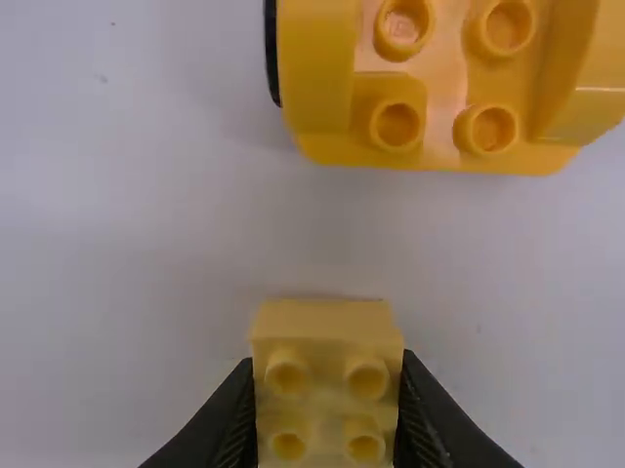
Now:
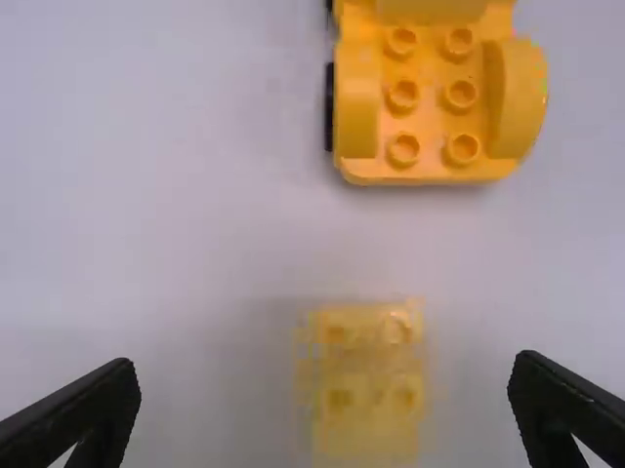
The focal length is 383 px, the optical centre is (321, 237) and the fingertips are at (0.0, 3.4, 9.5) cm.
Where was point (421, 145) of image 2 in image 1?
[422, 117]
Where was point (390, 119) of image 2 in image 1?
[377, 62]
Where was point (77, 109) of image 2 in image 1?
out of view
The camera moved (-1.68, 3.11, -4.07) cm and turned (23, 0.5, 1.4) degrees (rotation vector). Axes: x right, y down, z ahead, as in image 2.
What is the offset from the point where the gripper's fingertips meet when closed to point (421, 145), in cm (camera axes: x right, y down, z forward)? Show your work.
Same point in image 1: (422, 117)
Lens distortion: small
Without the rotation = (422, 117) rotated by (-23, -0.5, -1.4) degrees = (413, 272)
Disparity in y = 272 - 145 = 127 px
Pixels from centre = 272 - 237 = 35 px
Depth = (focal length * move down - pixels from centre * move ahead) / disparity = (383 * 3.11 - 35 * (-4.07)) / 127 = (1191.13 - (-142.45)) / 127 = 1333.58 / 127 = 10.5 cm
Right of the camera = (x - centre x) * depth / focal length = (421 - 321) * 10.5 / 383 = 2.7 cm
Down from the camera = (y - centre y) * depth / focal length = (145 - 237) * 10.5 / 383 = -2.5 cm
Offset = (right, down, depth) - fingertips = (2.7, -2.5, 10.5) - (0.0, 3.4, 9.5) = (2.7, -5.9, 1.0) cm
Would the fingertips close on that exact spot? no
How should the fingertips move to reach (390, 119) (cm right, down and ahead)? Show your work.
Same point in image 1: (377, 62)
Lens distortion: small
Without the rotation = (377, 62) rotated by (-23, -0.5, -1.4) degrees = (367, 226)
Disparity in y = 226 - 119 = 107 px
Pixels from centre = 226 - 237 = -11 px
Depth = (focal length * move down - pixels from centre * move ahead) / disparity = (383 * 3.11 - (-11) * (-4.07)) / 107 = (1191.13 - 44.77) / 107 = 1146.36 / 107 = 10.7 cm
Right of the camera = (x - centre x) * depth / focal length = (390 - 321) * 10.7 / 383 = 1.9 cm
Down from the camera = (y - centre y) * depth / focal length = (119 - 237) * 10.7 / 383 = -3.3 cm
Offset = (right, down, depth) - fingertips = (1.9, -3.3, 10.7) - (0.0, 3.4, 9.5) = (1.9, -6.7, 1.2) cm
Would the fingertips close on that exact spot? no
